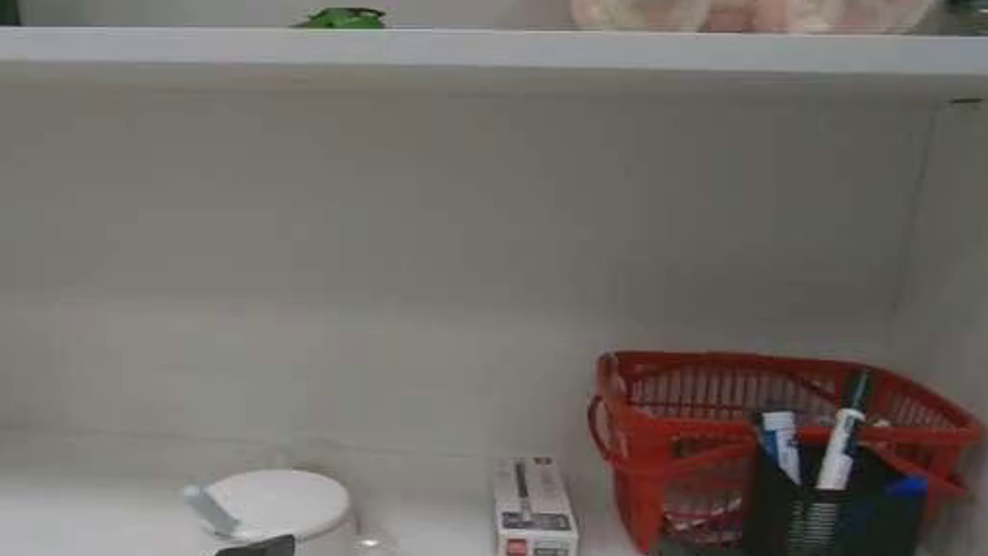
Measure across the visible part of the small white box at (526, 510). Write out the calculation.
Physical size ≈ 5.7 cm
Opposite edges: (494, 510), (570, 510)
Size in the image = 570 − 494 = 76 px
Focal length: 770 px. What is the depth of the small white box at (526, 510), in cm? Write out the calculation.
Depth = focal length × physical size / size in the image = 770 × 5.7 / 76 = 57.8 cm
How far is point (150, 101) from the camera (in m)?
0.67
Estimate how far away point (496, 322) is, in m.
0.69
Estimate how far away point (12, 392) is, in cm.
76.6
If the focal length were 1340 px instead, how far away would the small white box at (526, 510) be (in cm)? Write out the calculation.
Depth = focal length × physical size / size in the image = 1340 × 5.7 / 76 = 100.5 cm
